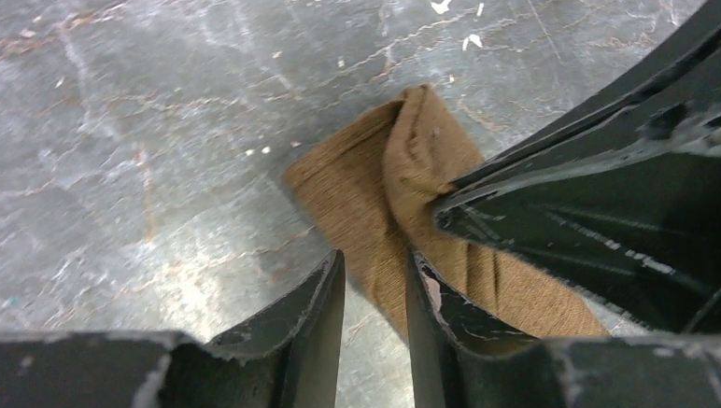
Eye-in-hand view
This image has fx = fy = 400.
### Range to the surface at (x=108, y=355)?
approx. 1.3 inches

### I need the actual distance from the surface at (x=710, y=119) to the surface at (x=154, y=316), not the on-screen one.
approx. 7.6 inches

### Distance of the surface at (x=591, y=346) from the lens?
approx. 1.3 inches

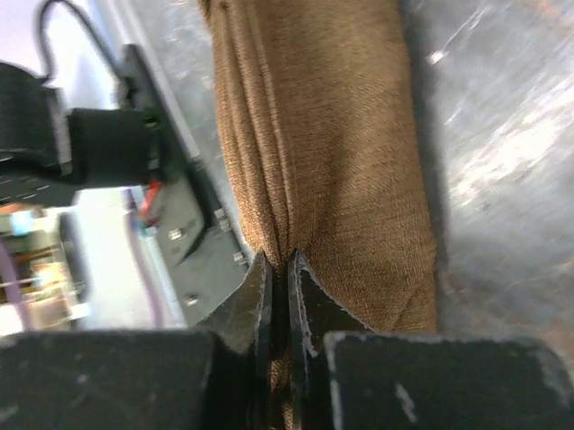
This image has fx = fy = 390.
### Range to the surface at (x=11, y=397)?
approx. 1.2 inches

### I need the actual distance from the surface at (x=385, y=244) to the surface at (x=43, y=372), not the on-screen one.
approx. 4.8 inches

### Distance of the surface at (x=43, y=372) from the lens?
approx. 1.3 inches

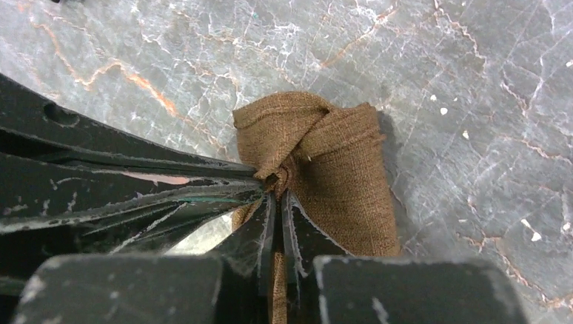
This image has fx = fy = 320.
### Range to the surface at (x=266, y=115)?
approx. 5.2 inches

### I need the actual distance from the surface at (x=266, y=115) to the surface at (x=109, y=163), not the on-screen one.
approx. 2.4 inches

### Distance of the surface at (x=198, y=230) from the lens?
approx. 8.1 inches

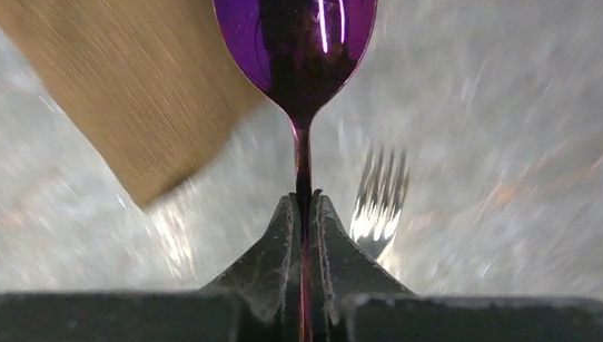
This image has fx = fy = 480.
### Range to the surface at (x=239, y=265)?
approx. 3.6 inches

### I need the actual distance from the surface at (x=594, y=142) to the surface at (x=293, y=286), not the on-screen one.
approx. 8.2 inches

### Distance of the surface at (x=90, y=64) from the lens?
approx. 8.1 inches

